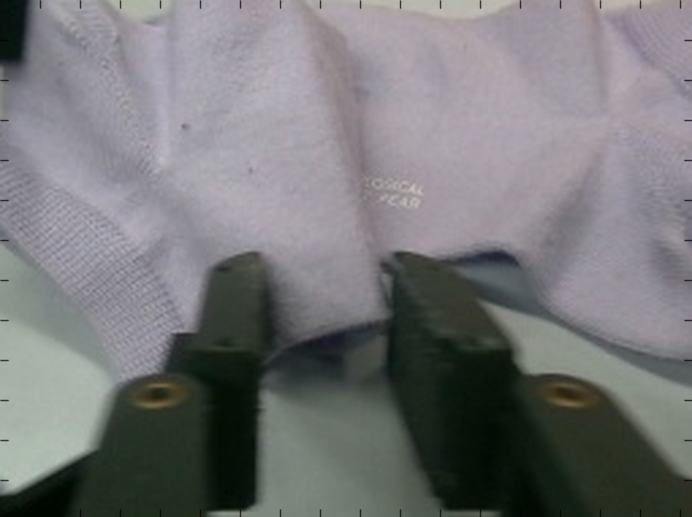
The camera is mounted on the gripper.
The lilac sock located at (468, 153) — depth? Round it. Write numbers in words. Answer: Five inches
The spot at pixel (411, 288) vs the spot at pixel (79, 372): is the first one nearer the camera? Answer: Yes
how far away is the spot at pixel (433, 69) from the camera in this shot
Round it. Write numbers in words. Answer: Six inches
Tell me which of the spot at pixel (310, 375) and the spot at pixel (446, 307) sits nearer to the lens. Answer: The spot at pixel (446, 307)
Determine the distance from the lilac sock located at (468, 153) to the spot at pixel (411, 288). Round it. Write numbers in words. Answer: Two inches
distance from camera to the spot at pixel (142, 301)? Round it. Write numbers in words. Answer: Four inches
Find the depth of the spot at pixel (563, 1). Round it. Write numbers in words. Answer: Five inches
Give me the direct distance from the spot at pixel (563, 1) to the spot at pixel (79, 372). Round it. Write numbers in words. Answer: Five inches
